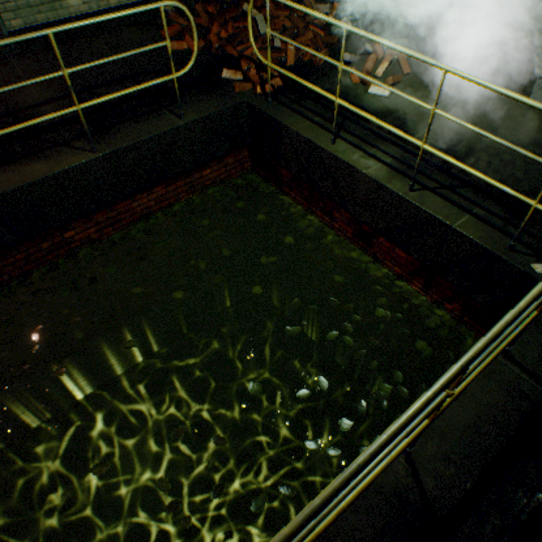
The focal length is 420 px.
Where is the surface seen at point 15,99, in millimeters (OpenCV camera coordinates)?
(-3362, -2213, 5902)

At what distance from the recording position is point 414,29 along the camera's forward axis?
19.9 feet

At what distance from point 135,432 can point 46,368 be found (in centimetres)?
206

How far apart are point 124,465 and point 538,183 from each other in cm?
776

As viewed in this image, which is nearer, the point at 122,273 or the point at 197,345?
the point at 122,273

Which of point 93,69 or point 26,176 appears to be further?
point 93,69

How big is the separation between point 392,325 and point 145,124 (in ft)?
14.6

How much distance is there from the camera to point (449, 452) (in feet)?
9.08

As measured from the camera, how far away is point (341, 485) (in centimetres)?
144

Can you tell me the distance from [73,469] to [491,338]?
775cm

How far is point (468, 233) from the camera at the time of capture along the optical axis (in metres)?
4.31

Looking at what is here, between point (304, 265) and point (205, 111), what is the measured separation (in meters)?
2.87

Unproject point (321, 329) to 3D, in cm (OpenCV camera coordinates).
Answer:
(100, 117, 795)

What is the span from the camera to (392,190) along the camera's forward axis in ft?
15.8

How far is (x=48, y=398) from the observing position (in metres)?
7.14

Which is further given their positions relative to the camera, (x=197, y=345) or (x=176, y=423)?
(x=197, y=345)

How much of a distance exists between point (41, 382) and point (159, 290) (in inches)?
94.4

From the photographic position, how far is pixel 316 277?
23.6 ft

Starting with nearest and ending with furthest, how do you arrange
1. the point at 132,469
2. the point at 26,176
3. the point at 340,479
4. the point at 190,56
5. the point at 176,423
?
the point at 340,479 < the point at 26,176 < the point at 190,56 < the point at 132,469 < the point at 176,423

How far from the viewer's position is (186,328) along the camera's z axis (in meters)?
8.55

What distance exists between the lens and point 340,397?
25.8ft

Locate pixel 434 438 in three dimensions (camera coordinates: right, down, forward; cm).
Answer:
(117, 120, 284)

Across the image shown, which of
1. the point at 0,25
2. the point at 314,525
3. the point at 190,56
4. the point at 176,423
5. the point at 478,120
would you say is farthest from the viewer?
the point at 176,423
